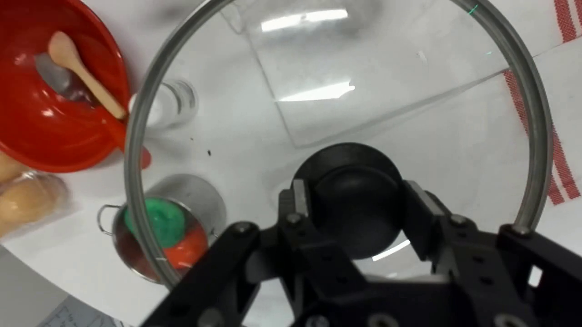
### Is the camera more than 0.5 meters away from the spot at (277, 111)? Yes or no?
no

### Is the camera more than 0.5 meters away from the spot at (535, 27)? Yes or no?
no

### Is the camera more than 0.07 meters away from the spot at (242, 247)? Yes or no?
yes

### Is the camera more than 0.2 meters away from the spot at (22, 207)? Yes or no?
yes

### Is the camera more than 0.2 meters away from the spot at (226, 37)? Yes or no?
yes

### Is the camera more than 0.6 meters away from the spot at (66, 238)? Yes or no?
no

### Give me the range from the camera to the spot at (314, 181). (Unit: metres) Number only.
0.164

